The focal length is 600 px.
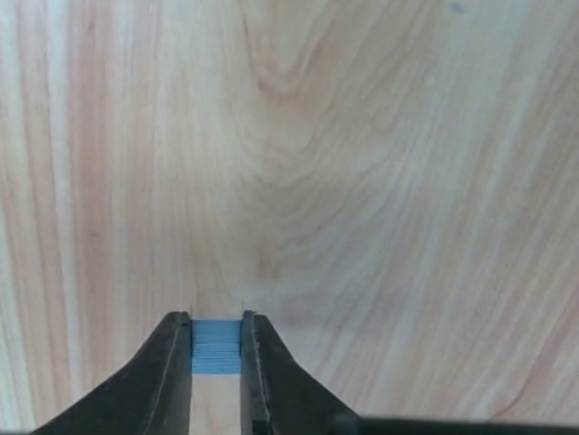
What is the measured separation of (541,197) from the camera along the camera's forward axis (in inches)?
5.92

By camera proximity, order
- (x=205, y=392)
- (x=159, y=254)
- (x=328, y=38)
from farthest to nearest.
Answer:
(x=205, y=392), (x=159, y=254), (x=328, y=38)

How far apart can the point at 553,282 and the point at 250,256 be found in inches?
3.09

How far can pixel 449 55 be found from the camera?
13.2 centimetres

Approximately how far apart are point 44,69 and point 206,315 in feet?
0.252

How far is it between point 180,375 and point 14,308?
0.248 feet

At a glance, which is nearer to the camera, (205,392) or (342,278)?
(342,278)

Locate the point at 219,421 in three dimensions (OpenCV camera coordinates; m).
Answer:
(-0.023, 0.066, 0.189)

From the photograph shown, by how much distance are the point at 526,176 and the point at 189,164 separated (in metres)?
0.078

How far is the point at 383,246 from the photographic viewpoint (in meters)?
0.156

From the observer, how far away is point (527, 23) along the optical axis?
0.129m

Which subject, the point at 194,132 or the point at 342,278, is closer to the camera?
the point at 194,132

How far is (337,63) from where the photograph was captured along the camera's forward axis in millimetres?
131

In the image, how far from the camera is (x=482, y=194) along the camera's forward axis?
0.149 meters

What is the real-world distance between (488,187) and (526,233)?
0.057 ft

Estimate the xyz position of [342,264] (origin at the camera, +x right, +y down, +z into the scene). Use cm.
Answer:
(1.3, 1.2, 15.8)

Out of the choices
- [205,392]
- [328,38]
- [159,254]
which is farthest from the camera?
[205,392]

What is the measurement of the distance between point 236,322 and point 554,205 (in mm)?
84

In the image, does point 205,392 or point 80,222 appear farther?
point 205,392

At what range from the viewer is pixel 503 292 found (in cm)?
16.5

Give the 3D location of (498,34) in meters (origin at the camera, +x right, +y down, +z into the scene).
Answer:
(0.042, -0.037, 0.130)

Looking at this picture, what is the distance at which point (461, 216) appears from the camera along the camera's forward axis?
15.2 centimetres

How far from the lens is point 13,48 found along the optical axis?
0.126 m
